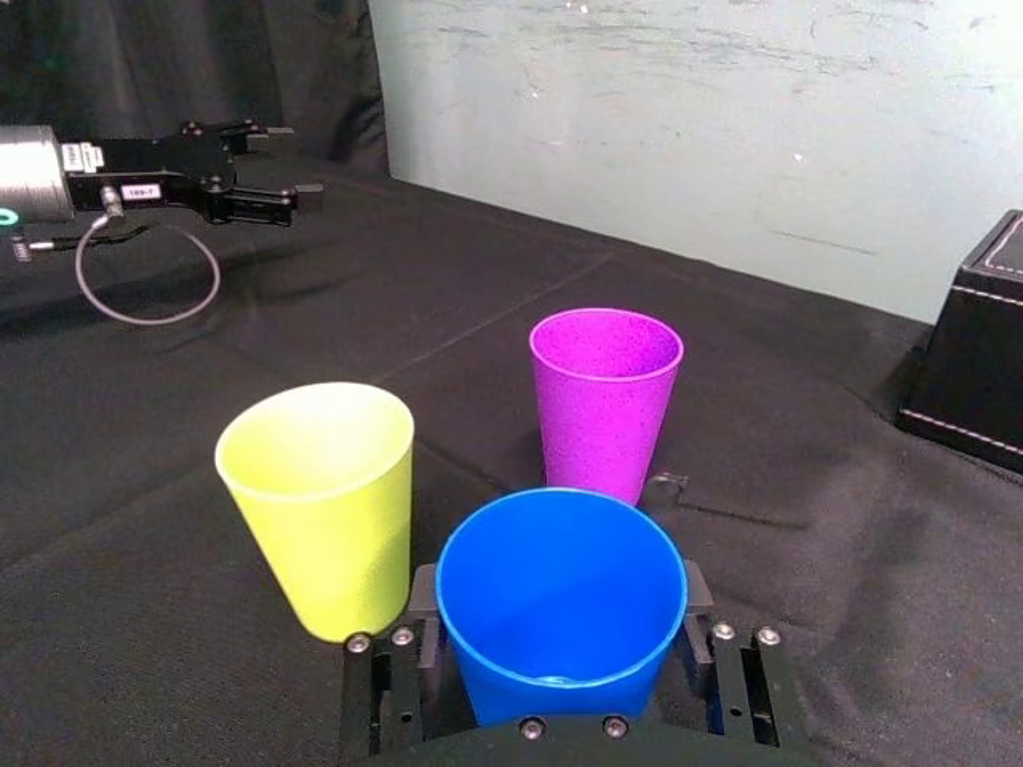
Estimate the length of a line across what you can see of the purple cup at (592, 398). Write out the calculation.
Actual span ≈ 5.4 cm
Endpoints: (536, 386), (664, 415)
Apparent span = sqrt((664 - 536)^2 + (415 - 386)^2) = 131 px
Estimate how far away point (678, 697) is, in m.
0.217
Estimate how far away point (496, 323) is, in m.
0.456
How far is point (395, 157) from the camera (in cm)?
119.9
